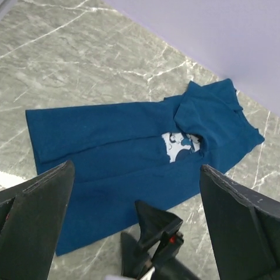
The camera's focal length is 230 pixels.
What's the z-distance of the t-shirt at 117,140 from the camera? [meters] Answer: around 0.461m
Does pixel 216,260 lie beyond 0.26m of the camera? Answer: no
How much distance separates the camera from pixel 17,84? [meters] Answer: around 0.414m
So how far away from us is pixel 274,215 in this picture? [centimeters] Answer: around 6.8cm
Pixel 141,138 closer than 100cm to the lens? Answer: yes
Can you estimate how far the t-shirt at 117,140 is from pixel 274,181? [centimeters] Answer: around 50.2cm
